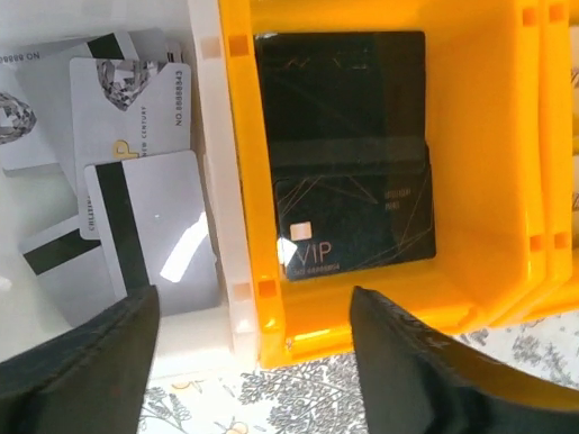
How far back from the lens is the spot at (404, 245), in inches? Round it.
11 in
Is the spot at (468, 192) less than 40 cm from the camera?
Yes
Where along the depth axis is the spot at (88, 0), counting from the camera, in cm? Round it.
19 cm
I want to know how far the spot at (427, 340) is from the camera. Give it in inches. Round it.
4 in
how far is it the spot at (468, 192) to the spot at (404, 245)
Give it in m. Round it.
0.05 m
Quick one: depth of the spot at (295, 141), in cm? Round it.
26 cm
